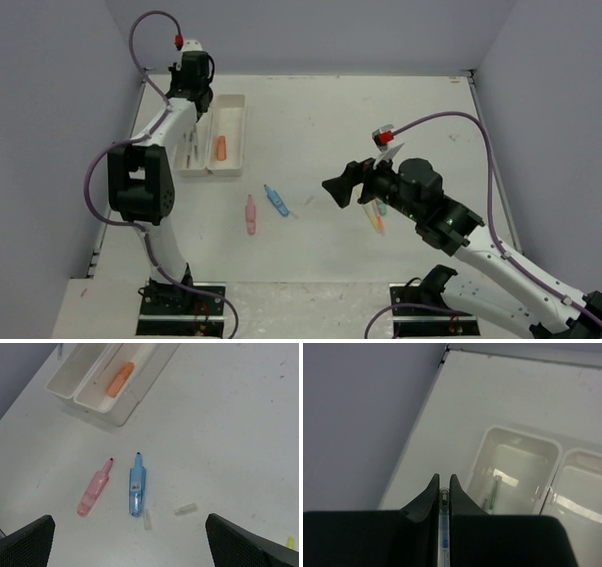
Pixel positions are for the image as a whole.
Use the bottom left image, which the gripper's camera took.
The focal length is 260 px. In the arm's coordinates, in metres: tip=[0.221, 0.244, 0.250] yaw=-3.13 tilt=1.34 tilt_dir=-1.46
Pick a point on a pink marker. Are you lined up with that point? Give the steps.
Pink marker: pixel (92, 495)
Where the gripper would land if it went straight down: (203, 566)
Error right in the picture ≈ -0.173 m
Error up in the picture ≈ 0.127 m
Picture right, in the arm's axes = (cos(yaw), sin(yaw)) = (cos(-3.13), sin(-3.13)) = (-1.000, -0.012)
Picture up, in the arm's axes = (-sin(yaw), cos(yaw)) = (0.012, -1.000)
Move = error right × picture right + error up × picture up = -0.173 × (-1.000, -0.012) + 0.127 × (0.012, -1.000) = (0.175, -0.125) m
Goal = tip + move = (0.221, 0.244) + (0.175, -0.125) = (0.396, 0.119) m
Distance to move = √(0.175² + (-0.125)²) = 0.215 m
Lined up (within 0.02 m)? 0.215 ≥ 0.02, so no
